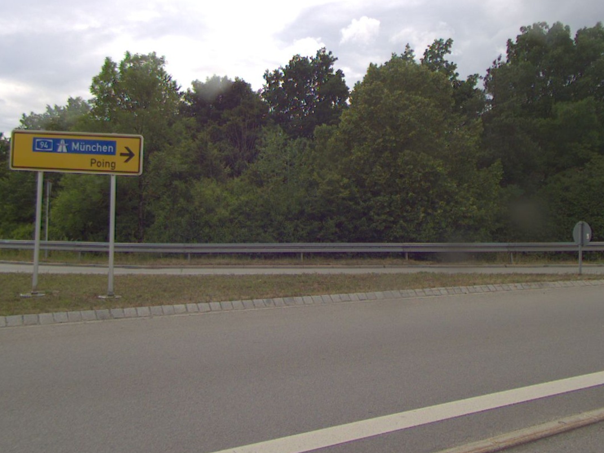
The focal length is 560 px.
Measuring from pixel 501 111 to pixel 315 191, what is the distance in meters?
17.7

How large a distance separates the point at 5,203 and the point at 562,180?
29193 millimetres

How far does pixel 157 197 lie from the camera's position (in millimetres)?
24553

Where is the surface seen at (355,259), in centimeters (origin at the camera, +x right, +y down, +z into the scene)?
(182, 112, 1964)

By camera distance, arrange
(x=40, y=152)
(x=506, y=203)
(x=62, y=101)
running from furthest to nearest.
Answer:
1. (x=62, y=101)
2. (x=506, y=203)
3. (x=40, y=152)

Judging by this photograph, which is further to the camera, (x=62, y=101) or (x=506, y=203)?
(x=62, y=101)

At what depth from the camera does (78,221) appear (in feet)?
80.7

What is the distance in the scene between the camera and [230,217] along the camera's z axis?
21646 mm

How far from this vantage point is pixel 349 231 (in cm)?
2167

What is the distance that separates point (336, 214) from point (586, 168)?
16.3m

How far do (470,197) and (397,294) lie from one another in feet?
46.3

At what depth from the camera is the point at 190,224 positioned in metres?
21.3

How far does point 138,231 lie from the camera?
24958mm

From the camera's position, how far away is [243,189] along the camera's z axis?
2523 centimetres

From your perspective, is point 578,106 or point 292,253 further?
point 578,106

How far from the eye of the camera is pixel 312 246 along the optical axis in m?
19.7

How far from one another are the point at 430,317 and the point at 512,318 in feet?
4.02

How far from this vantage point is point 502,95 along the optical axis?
99.8ft

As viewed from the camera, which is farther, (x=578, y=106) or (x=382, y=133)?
(x=578, y=106)

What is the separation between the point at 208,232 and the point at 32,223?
13210 mm

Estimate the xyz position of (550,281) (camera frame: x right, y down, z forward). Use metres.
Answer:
(5.29, 1.13, 12.28)

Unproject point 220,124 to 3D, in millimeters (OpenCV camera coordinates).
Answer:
(-6428, -7618, 42874)

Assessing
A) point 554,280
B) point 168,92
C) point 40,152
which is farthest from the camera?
point 168,92
